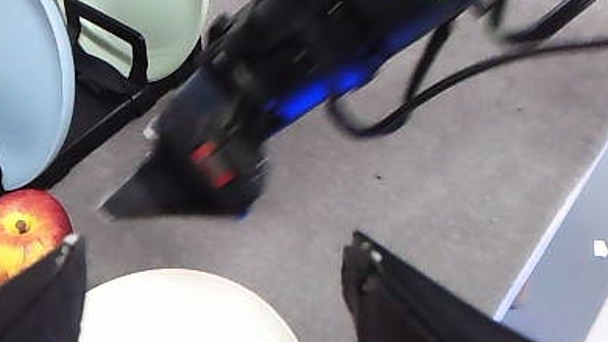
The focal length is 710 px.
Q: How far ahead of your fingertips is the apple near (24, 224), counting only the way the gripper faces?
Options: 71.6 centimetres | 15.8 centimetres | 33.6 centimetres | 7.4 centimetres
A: 33.6 centimetres
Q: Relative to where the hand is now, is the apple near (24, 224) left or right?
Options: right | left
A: left
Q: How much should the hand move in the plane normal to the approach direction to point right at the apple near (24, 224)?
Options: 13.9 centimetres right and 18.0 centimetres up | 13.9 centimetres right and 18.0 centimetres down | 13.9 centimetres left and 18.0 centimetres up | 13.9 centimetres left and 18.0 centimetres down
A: 13.9 centimetres left and 18.0 centimetres down
